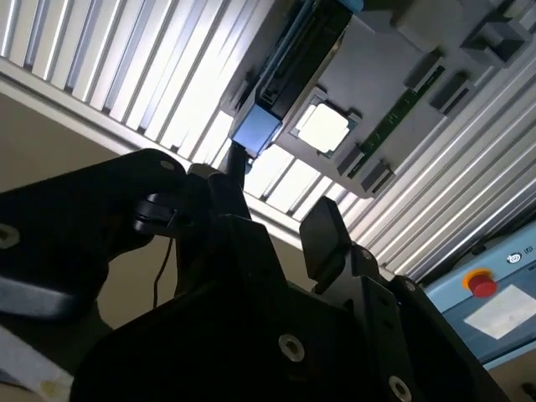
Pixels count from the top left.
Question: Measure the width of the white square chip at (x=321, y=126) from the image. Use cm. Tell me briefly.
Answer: 5.0 centimeters or so.

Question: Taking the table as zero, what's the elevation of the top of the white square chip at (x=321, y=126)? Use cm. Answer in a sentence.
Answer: It reaches 2.2 centimeters.

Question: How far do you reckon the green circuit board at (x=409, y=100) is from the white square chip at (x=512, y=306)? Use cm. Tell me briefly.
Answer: approx 34.3 centimeters

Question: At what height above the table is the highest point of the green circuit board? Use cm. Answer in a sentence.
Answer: Its top is 2.8 centimeters up.

